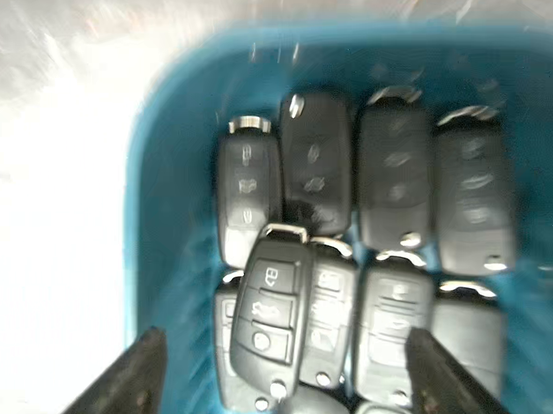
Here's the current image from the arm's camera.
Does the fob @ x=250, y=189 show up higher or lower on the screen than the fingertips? higher
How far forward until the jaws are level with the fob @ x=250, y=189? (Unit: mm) 63
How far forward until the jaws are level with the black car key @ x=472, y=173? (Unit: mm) 54
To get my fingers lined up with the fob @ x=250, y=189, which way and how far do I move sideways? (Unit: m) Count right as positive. -0.020
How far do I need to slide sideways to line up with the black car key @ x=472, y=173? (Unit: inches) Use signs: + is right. 3.0
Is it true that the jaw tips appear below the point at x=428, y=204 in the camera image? yes
